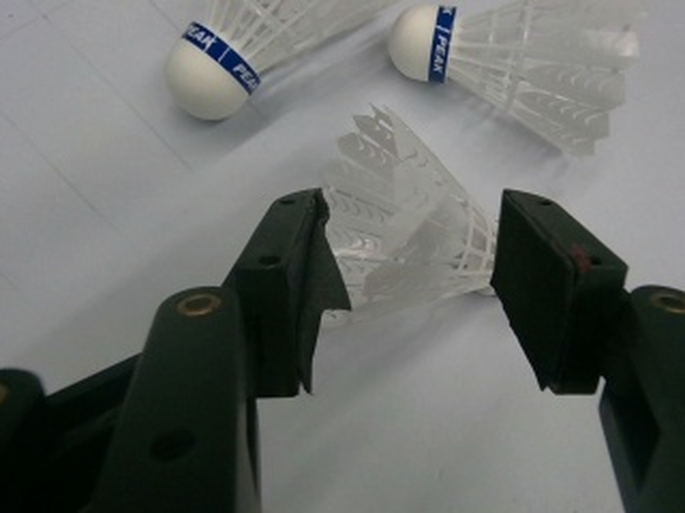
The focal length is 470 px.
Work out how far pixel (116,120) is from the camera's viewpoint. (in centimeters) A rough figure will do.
about 16 cm
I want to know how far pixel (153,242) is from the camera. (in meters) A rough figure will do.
about 0.15 m
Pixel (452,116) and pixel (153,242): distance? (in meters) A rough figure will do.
about 0.12 m
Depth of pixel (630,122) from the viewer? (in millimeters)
about 190 mm
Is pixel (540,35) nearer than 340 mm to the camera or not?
yes
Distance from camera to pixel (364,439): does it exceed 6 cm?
yes
